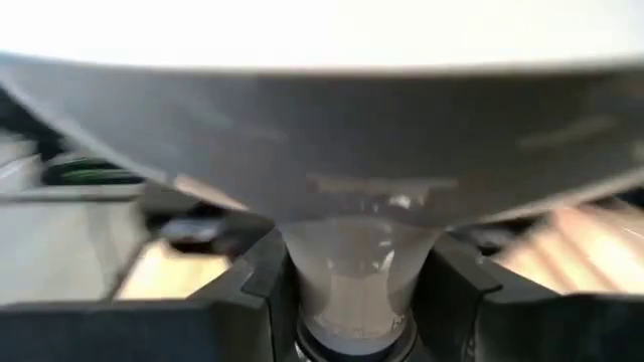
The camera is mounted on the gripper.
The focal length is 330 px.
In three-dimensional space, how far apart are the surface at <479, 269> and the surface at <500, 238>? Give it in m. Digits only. 0.099
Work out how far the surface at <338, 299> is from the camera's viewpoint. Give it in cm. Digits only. 7.5
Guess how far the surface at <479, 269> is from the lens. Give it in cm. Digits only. 6.9
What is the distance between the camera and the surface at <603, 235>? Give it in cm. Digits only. 43.3
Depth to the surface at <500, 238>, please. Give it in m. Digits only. 0.154
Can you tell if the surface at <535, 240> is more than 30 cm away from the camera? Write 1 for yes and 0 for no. 1
